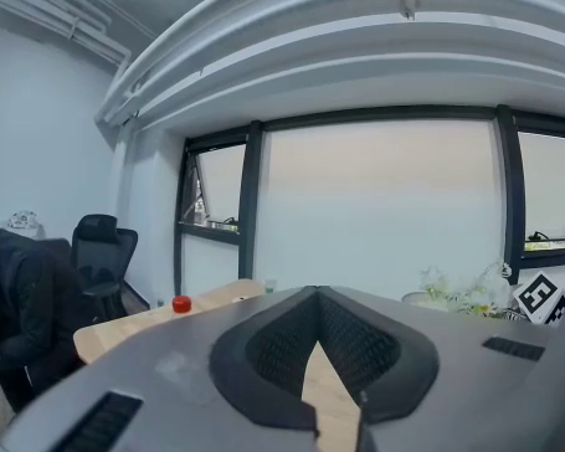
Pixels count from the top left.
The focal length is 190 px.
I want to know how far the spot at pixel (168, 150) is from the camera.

156.6 cm

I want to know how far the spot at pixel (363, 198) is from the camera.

100.7 cm

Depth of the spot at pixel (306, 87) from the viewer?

81.2 cm

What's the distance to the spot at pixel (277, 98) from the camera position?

95.1 cm

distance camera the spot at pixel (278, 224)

128.1 cm

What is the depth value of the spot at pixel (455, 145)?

72.6 cm

